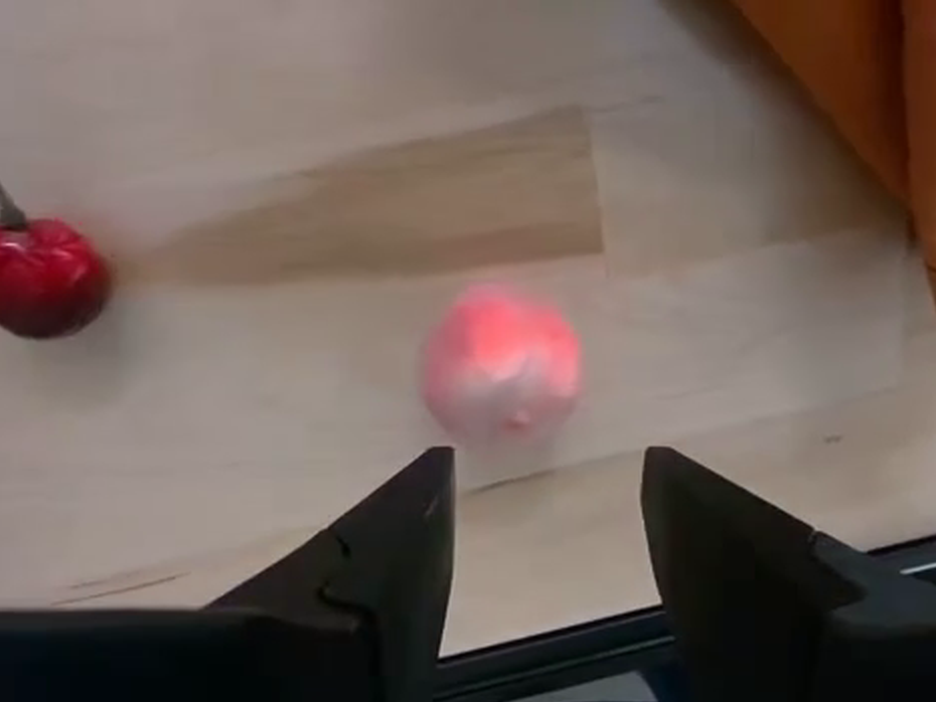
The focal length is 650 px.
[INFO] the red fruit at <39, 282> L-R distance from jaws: 0.095 metres to the left.
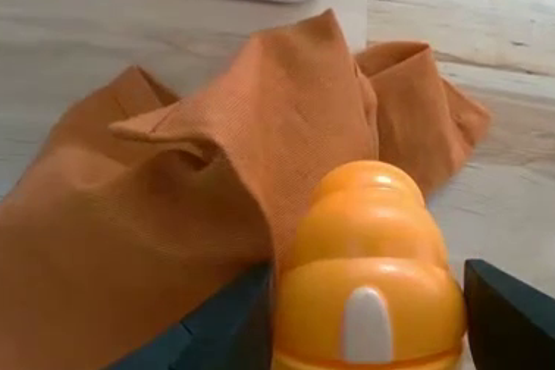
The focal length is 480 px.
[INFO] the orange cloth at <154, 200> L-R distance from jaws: 0.062 metres to the left.
